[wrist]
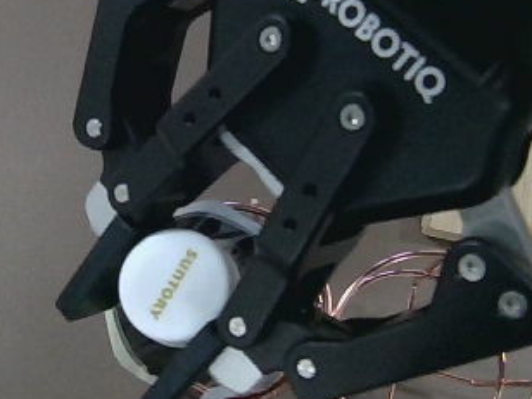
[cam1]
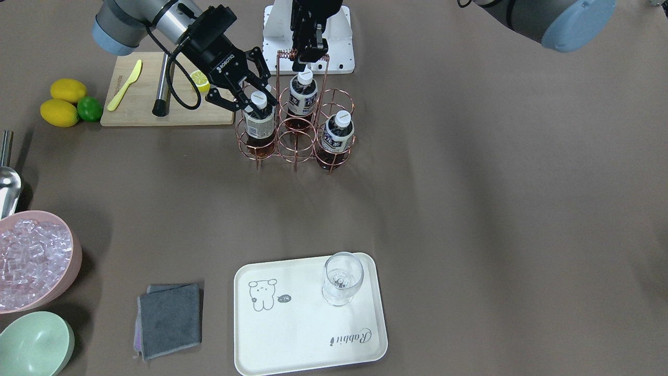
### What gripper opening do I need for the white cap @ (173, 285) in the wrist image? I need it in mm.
29 millimetres

